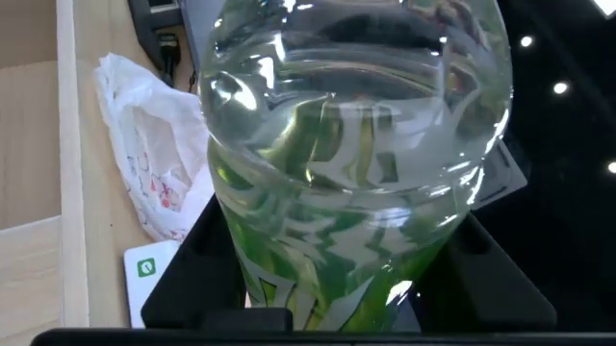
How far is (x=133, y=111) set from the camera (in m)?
0.53

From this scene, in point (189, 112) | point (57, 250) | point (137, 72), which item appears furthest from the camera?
point (189, 112)

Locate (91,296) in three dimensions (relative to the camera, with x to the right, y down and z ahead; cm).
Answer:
(-18.8, 10.7, 27.2)

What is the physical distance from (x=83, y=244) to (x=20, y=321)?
0.07m

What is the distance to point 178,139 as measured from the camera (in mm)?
665

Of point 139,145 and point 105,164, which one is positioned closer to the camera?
point 105,164

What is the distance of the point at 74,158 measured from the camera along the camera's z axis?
311mm

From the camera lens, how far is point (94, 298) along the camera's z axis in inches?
10.86

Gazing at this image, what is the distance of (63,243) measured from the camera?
0.26 m

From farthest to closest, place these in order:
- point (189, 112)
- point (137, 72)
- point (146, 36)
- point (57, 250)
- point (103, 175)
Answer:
point (146, 36) > point (189, 112) > point (137, 72) > point (103, 175) > point (57, 250)

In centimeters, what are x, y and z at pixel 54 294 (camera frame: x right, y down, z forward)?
(-19.3, 9.2, 23.8)

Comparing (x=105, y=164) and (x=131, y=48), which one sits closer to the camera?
(x=105, y=164)

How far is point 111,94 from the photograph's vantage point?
400mm

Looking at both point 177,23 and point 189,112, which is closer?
point 189,112

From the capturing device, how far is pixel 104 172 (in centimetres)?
36.4

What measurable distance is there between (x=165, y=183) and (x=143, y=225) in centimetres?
21.3

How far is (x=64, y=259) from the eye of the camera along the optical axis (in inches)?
10.06

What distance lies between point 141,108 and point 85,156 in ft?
0.80

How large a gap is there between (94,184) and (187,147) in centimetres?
33.9

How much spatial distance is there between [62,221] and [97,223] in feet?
0.17

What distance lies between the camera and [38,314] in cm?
23.0

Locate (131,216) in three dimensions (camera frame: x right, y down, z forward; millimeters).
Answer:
(-222, 54, 395)

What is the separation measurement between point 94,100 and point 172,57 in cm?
66.5
